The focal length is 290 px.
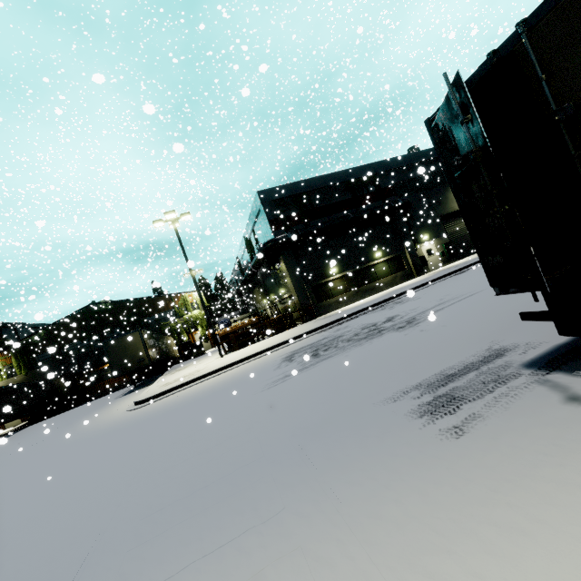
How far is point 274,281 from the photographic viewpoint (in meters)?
28.3

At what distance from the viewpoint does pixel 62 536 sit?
4438 millimetres

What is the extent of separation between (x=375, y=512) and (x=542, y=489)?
4.50ft

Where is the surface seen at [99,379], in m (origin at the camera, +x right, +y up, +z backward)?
(-22.26, -10.31, -33.84)

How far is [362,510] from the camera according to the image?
110 inches

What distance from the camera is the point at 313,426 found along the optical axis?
4.93 metres

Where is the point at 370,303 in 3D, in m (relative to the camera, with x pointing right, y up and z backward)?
(4.97, -0.81, -17.97)

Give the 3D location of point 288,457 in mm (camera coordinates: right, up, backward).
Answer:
(-33, -2448, -4270)

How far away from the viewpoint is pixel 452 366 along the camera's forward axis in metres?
5.23

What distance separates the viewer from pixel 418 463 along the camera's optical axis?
3.13 metres

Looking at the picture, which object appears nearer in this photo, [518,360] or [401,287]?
[518,360]

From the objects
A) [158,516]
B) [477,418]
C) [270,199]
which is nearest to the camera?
[477,418]

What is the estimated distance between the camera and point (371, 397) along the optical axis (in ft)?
17.1

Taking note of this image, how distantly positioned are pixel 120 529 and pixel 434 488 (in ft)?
13.7

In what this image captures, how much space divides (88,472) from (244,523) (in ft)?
19.7

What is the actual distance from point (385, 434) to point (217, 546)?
92.5 inches

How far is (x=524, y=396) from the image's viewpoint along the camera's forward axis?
3.60 metres

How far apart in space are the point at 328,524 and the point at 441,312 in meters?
8.53

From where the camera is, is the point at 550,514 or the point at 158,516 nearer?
the point at 550,514

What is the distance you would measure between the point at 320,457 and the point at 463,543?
6.67 ft

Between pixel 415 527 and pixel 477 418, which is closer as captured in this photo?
pixel 415 527

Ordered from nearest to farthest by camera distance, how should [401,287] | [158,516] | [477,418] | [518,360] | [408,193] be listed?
[477,418]
[158,516]
[518,360]
[401,287]
[408,193]

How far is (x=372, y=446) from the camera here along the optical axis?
3754 mm
